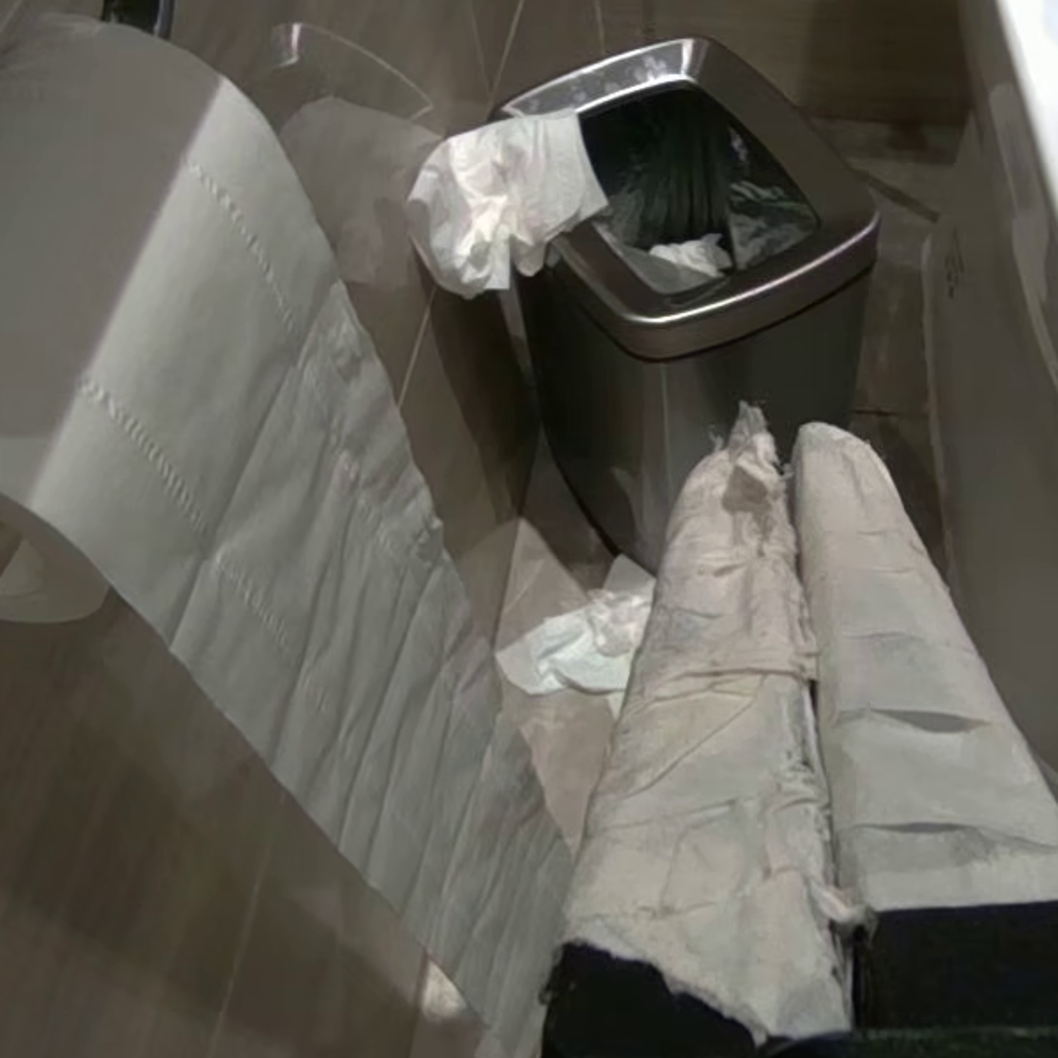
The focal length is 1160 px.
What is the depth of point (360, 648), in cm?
32.3
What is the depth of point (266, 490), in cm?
26.0
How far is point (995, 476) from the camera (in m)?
0.786
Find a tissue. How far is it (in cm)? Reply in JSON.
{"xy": [503, 186], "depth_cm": 67.3}
